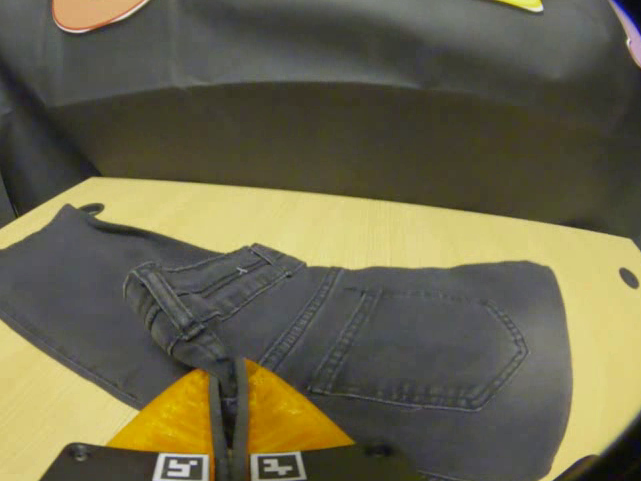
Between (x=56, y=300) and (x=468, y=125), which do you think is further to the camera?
(x=468, y=125)

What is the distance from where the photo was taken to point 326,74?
1.088 ft

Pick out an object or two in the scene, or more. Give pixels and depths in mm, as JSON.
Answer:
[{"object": "jeans", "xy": [384, 357], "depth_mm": 198}]

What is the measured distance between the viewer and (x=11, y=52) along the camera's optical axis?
303 millimetres

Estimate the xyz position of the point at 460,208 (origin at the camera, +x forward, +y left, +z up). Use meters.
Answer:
(0.439, -0.209, 0.050)

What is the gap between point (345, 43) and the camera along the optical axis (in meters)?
0.305

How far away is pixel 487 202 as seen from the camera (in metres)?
0.422

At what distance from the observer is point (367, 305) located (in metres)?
0.246

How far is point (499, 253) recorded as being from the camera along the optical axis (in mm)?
360

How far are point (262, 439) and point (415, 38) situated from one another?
1.345 feet

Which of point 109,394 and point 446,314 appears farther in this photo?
point 446,314

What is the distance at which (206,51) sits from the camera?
12.80 inches

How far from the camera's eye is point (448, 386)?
17.6 centimetres

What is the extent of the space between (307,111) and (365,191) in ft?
0.480

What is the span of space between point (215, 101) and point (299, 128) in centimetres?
11.9

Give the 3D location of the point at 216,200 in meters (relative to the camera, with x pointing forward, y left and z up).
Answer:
(0.428, 0.144, 0.064)

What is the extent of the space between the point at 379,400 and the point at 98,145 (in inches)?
23.22

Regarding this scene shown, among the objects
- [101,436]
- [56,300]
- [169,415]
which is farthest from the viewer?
[56,300]
